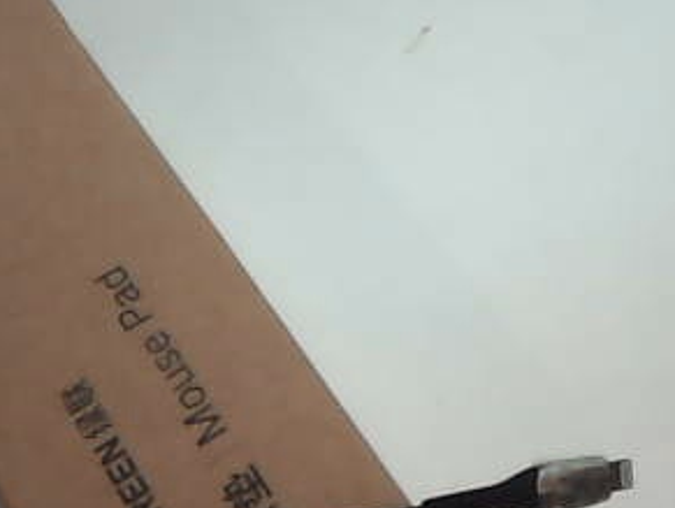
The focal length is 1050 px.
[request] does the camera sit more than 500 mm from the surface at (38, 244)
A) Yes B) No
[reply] B)
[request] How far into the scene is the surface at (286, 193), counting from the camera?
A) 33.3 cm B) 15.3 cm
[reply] A)
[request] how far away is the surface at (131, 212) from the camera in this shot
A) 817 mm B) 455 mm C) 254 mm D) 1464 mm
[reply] C)
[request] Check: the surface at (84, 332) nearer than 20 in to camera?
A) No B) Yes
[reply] B)
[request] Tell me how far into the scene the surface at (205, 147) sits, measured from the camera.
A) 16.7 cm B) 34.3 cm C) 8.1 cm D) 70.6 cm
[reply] B)
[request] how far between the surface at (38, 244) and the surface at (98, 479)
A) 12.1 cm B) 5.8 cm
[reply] B)
